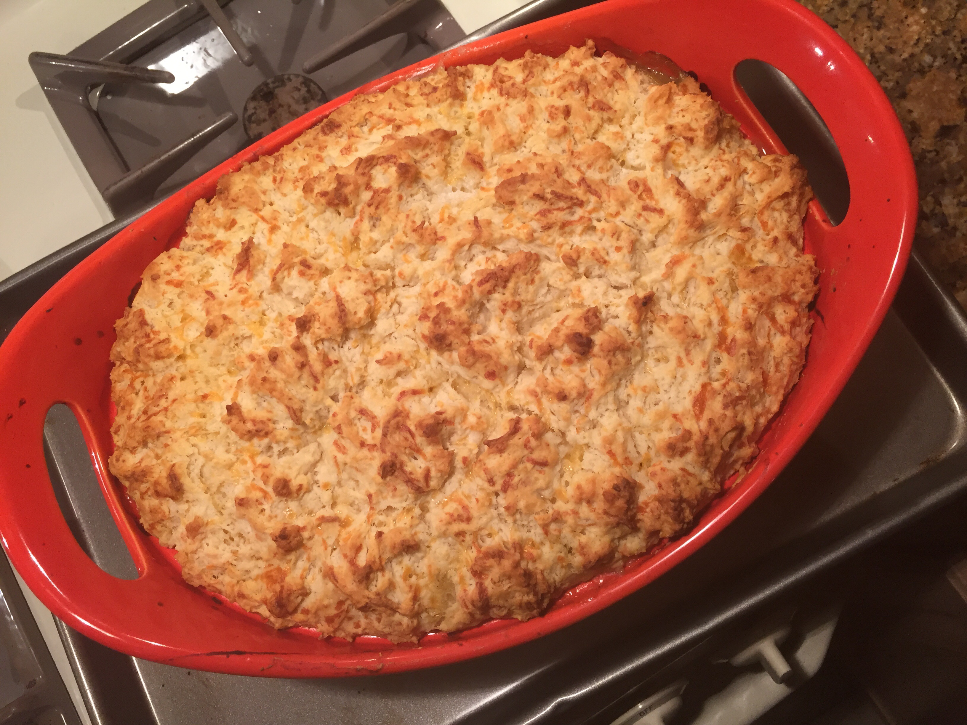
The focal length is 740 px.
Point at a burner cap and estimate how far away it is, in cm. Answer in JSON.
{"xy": [279, 103], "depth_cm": 42.6}
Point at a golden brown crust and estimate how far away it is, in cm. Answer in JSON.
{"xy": [463, 348], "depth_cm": 30.5}
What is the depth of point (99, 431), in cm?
36.5
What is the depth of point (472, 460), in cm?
30.6
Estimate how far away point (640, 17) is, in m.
0.348
